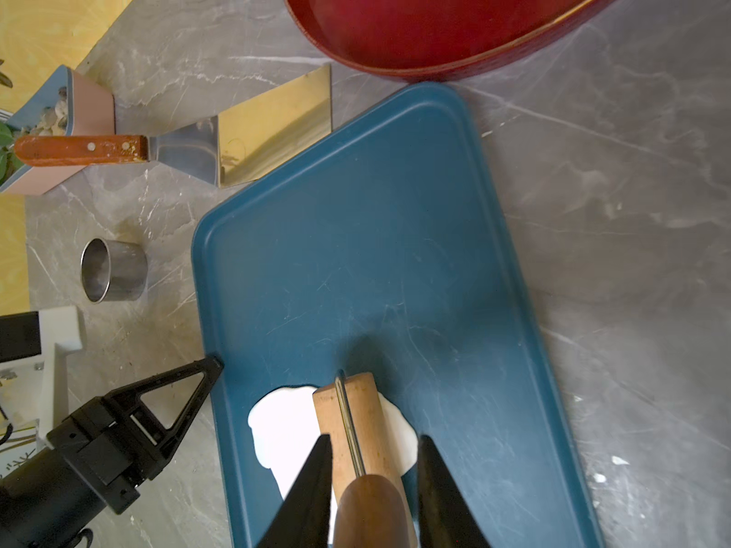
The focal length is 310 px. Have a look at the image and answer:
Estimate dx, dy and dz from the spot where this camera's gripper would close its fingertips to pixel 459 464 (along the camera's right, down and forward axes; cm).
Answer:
(5.3, 5.3, 8.4)

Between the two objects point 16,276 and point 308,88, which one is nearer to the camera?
point 308,88

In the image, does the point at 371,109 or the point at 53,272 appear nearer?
the point at 371,109

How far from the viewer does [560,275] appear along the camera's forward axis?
0.531ft

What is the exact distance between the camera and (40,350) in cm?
23.1

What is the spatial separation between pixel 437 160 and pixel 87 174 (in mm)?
469

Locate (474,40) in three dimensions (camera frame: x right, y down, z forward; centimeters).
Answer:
(6.4, -12.9, 18.2)

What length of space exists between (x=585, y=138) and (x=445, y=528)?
17.9cm

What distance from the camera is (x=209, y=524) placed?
0.29 meters

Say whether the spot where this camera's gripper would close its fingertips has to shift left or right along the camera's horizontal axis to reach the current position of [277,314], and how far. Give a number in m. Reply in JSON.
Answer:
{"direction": "left", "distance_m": 0.071}

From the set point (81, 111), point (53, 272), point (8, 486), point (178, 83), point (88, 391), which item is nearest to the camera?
point (8, 486)

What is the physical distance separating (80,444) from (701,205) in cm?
37.0

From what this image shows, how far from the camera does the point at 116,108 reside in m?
0.38

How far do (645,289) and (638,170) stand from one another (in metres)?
0.05

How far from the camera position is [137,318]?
0.35 meters

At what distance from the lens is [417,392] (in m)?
0.19

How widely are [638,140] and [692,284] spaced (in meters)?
0.07

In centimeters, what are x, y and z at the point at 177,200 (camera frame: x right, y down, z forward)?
(-19.2, -7.0, 31.8)

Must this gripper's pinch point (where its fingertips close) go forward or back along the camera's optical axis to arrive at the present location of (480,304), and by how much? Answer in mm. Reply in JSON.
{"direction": "forward", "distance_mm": 80}

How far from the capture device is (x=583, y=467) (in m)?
0.15

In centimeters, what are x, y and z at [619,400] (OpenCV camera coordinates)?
(12.5, 5.8, 14.9)

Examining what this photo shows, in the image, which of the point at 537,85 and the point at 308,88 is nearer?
the point at 537,85

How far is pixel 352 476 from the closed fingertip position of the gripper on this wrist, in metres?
0.02

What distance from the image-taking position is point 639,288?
14.7cm

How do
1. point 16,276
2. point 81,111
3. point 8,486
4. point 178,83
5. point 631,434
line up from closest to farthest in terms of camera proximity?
point 631,434, point 8,486, point 178,83, point 81,111, point 16,276

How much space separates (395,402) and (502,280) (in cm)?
9.7

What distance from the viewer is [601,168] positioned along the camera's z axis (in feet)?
0.51
